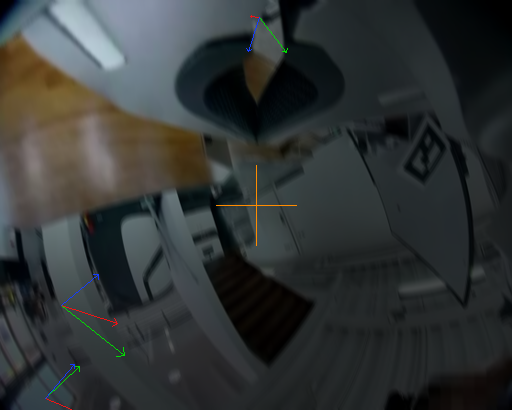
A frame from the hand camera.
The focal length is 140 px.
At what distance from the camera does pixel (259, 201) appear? about 13 ft
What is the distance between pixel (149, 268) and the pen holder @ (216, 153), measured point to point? about 4 ft
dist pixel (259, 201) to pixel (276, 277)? about 7 ft
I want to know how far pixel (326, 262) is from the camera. about 9 ft
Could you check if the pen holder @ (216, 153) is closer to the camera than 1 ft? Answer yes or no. yes
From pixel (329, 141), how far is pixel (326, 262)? about 9 ft
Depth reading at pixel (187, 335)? about 13 ft
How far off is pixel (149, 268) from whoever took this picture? about 3 ft
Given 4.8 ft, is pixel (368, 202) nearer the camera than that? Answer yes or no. no
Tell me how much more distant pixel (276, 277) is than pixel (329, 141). about 2 ft
